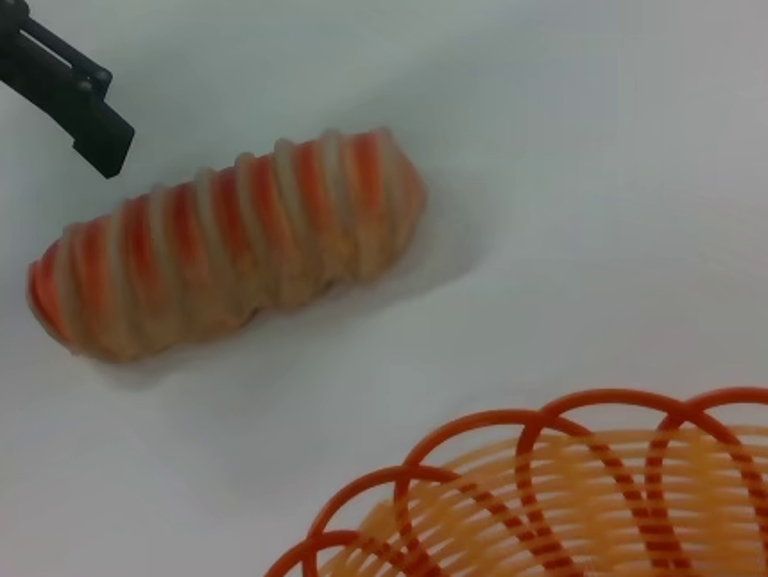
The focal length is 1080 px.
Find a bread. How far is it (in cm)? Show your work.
Location: (231, 235)
Endpoints: (37, 317), (419, 177)
Span in the image = sqrt((419 - 37)**2 + (317 - 177)**2) = 407 px
Physical span ~ 14.2 cm
Depth = focal length * physical span / span in the image = 1080 * 14.2 / 407 = 37.7 cm
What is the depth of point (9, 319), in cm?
43.0
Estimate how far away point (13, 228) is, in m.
0.475
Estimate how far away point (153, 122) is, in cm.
49.7
